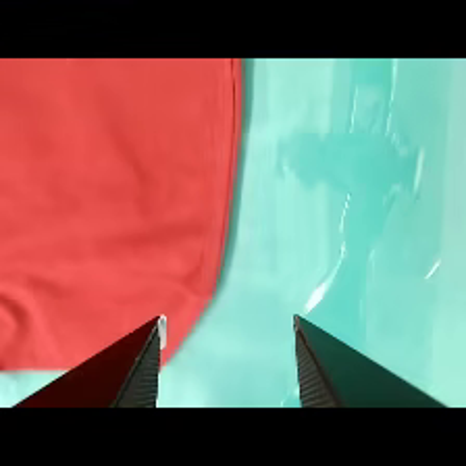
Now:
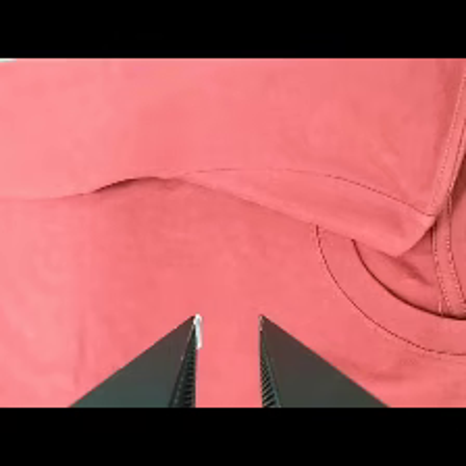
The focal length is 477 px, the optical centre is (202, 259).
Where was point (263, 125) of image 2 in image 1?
out of view
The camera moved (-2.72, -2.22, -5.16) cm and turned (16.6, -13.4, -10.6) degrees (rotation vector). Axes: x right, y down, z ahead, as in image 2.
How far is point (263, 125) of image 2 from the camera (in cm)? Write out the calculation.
Same point in image 1: out of view, so can't triangulate
Depth ≈ 30.2 cm
